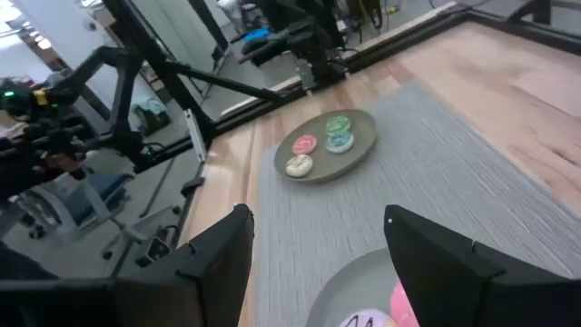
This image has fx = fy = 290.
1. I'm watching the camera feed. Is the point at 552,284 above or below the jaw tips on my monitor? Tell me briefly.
In the picture, the point at 552,284 is below the jaw tips.
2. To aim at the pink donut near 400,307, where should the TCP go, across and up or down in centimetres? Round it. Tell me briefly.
9 centimetres right and 15 centimetres down, roughly.
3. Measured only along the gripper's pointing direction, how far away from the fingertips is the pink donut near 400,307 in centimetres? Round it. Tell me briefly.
Looks like 10 centimetres.
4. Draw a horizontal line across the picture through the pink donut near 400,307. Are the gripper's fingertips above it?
Yes.
